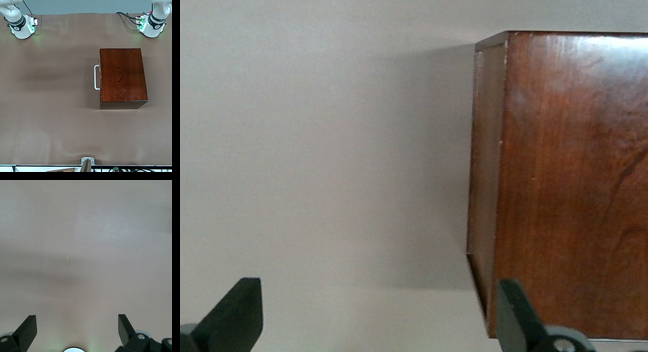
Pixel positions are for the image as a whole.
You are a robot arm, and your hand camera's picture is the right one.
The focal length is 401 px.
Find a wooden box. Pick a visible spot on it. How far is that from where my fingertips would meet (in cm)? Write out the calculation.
Where the fingertips would meet: at (378, 300), depth: about 16.4 cm
Wooden box: at (601, 186), depth: about 42.2 cm
Ahead = object depth - fingertip depth = 42.2 - 16.4 = 25.8 cm
Right of the fingertips: about 22.0 cm
Down from the fingertips: about -2.3 cm
Straight-line distance = sqrt(ahead^2 + right^2 + down^2) = sqrt(25.8^2 + 22.0^2 + (-2.3)^2) = 34.0 cm
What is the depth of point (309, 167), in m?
0.65
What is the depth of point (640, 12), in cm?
58.8
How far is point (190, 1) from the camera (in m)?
0.60
